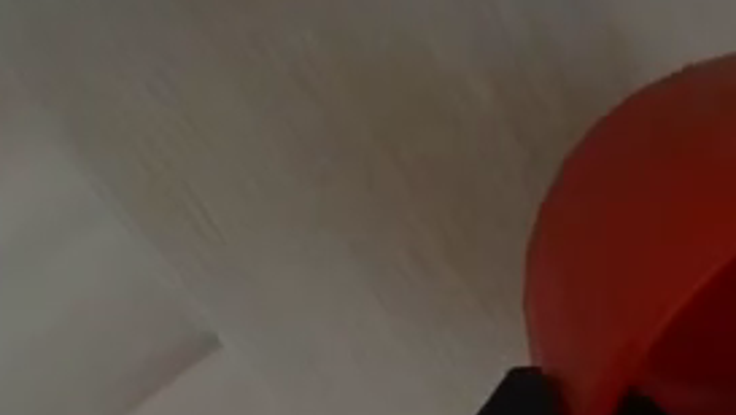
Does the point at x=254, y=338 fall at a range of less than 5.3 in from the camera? No.
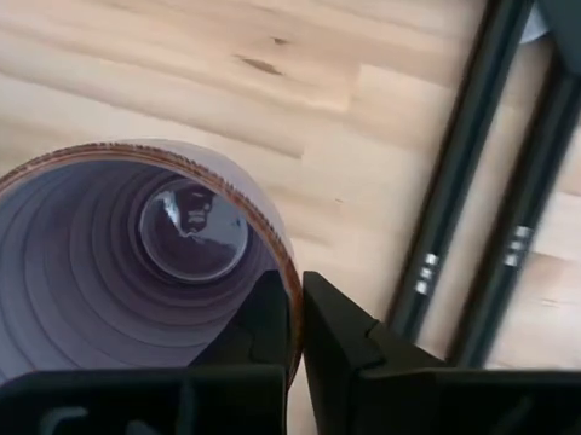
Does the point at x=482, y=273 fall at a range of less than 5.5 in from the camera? No.
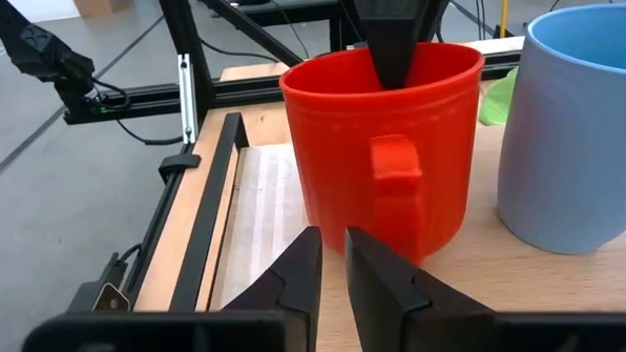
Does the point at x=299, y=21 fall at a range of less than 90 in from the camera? Yes.
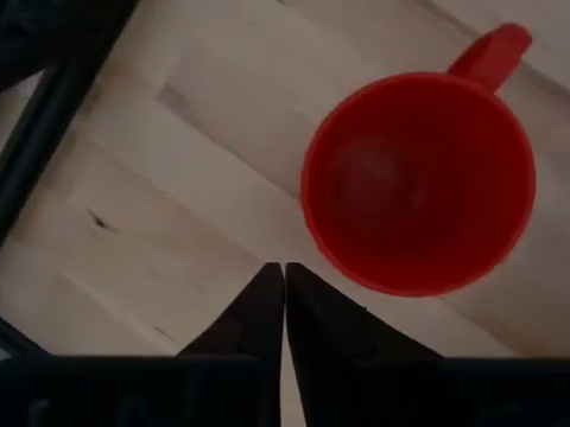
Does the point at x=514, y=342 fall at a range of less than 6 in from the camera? No.
